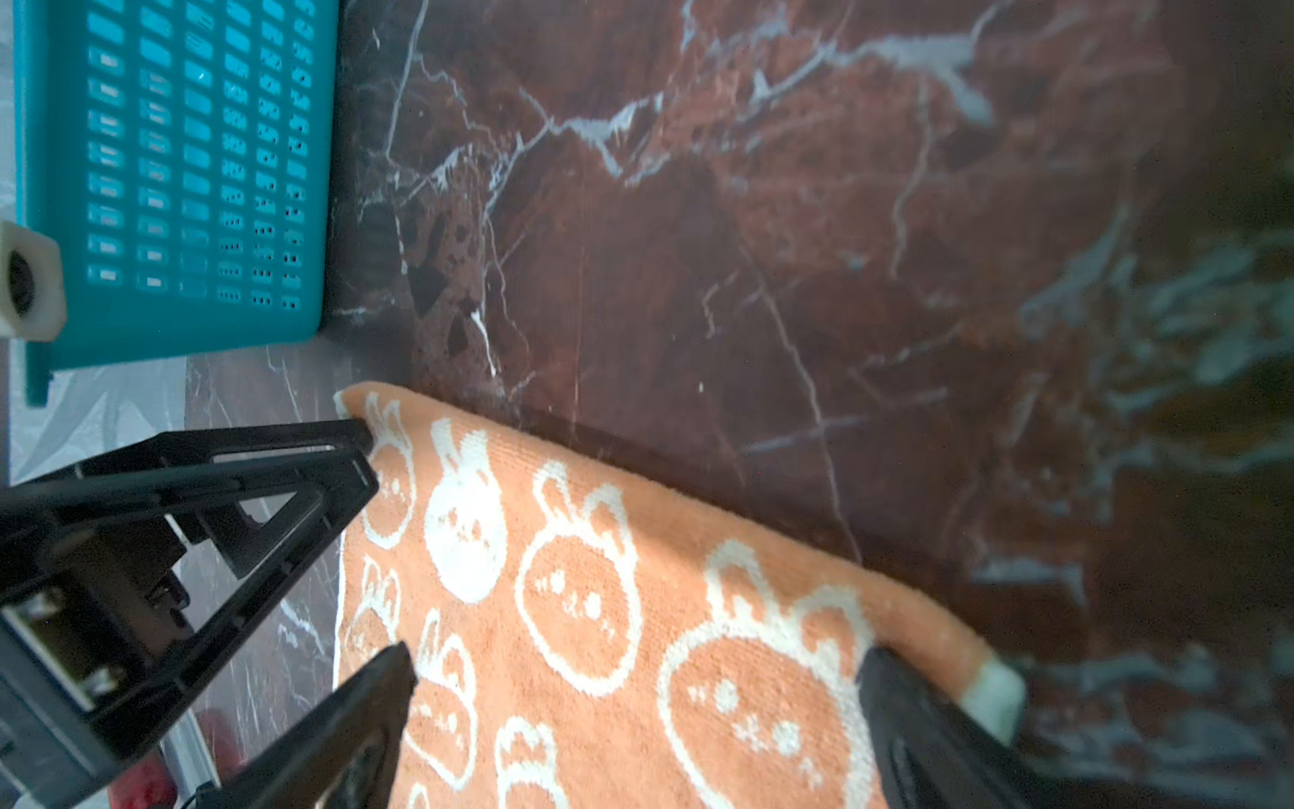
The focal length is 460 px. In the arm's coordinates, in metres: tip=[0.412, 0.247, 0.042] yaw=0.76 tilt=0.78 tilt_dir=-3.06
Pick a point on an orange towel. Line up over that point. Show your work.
Orange towel: at (640, 644)
Going straight down, the gripper lands at: (695, 614)
Error right in the image ≈ -0.017 m
Error up in the image ≈ -0.012 m
Image right, in the arm's axes = (cos(yaw), sin(yaw)) = (cos(0.76), sin(0.76)) = (0.725, 0.689)
Image up, in the arm's axes = (-sin(yaw), cos(yaw)) = (-0.689, 0.725)
Move = error right × image right + error up × image up = -0.017 × (0.725, 0.689) + (-0.012) × (-0.689, 0.725) = (-0.004, -0.020) m
Goal = tip + move = (0.412, 0.247) + (-0.004, -0.020) = (0.408, 0.227) m
Length of the move = √((-0.004)² + (-0.020)²) = 0.02040 m
Lined up already (within 0.02 m)? 0.02040 ≥ 0.02, so no
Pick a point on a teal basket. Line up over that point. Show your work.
Teal basket: at (172, 110)
Going straight down, the gripper lands at: (695, 614)
Error right in the image ≈ -0.208 m
Error up in the image ≈ 0.166 m
Image right, in the arm's axes = (cos(yaw), sin(yaw)) = (cos(0.76), sin(0.76)) = (0.725, 0.689)
Image up, in the arm's axes = (-sin(yaw), cos(yaw)) = (-0.689, 0.725)
Move = error right × image right + error up × image up = -0.208 × (0.725, 0.689) + 0.166 × (-0.689, 0.725) = (-0.265, -0.023) m
Goal = tip + move = (0.412, 0.247) + (-0.265, -0.023) = (0.147, 0.224) m
Length of the move = √((-0.265)² + (-0.023)²) = 0.266 m
Lined up already (within 0.02 m)? 0.266 ≥ 0.02, so no
